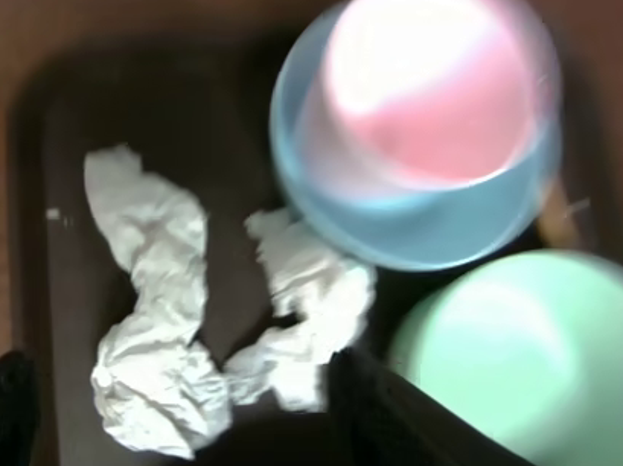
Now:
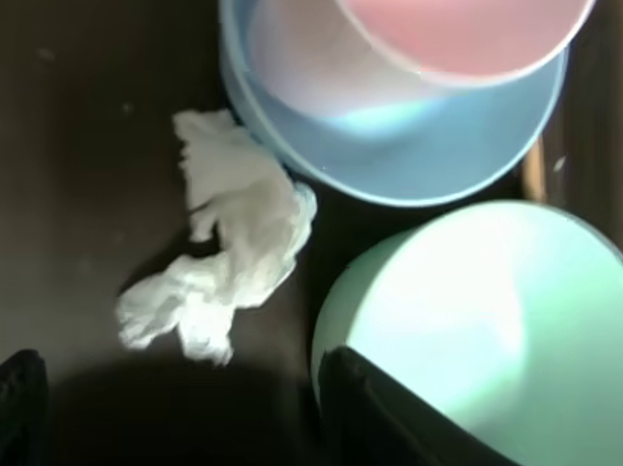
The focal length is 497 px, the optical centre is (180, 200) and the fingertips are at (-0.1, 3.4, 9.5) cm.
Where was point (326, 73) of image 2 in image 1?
[355, 180]
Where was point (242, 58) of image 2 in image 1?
[294, 168]
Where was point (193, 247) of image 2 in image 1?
[277, 321]
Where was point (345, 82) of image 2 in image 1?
[370, 185]
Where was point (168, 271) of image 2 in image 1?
[259, 342]
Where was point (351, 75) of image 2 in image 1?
[373, 181]
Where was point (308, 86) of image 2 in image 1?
[345, 187]
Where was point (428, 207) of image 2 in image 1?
[453, 268]
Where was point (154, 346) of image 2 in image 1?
[257, 404]
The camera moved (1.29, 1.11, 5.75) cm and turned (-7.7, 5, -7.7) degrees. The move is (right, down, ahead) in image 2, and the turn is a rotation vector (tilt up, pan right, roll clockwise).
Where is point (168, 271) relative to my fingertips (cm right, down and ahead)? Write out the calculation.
In image 1: (259, 342)
Lens distortion: small
Corrected for the turn = (259, 342) rotated by (7.7, -5, 7.7) degrees = (199, 277)
Disparity in x = 199 - 168 = 31 px
Pixels from centre = 199 - 180 = 19 px
Depth = (focal length * move right - pixels from centre * move ahead) / disparity = (497 * 1.29 - 19 * 5.75) / 31 = (641.13 - 109.25) / 31 = 531.88 / 31 = 17.2 cm
Right of the camera = (x - centre x) * depth / focal length = (168 - 180) * 17.2 / 497 = -0.4 cm
Down from the camera = (y - centre y) * depth / focal length = (271 - 200) * 17.2 / 497 = 2.5 cm
Offset = (right, down, depth) - fingertips = (-0.4, 2.5, 17.2) - (-0.1, 3.4, 9.5) = (-0.3, -0.9, 7.7) cm
Is that point where the fingertips would close? no
